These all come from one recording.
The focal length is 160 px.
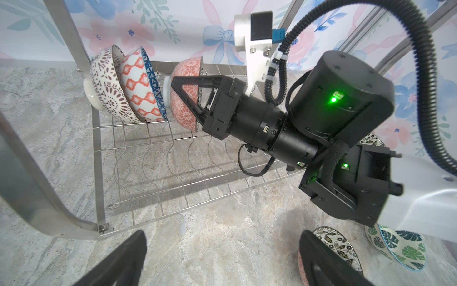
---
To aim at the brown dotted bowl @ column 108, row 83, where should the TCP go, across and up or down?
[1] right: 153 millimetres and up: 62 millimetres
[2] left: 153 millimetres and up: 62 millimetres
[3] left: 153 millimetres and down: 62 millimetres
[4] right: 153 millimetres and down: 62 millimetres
2
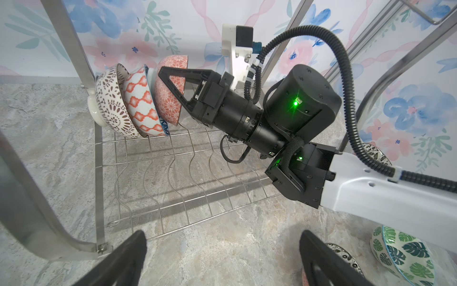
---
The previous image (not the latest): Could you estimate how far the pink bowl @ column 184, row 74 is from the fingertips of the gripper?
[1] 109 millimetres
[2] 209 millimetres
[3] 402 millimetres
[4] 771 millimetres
2
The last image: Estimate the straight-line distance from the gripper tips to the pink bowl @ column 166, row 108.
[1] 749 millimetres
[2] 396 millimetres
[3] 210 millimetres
3
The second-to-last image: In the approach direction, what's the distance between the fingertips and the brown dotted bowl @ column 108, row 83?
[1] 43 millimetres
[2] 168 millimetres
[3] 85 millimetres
2
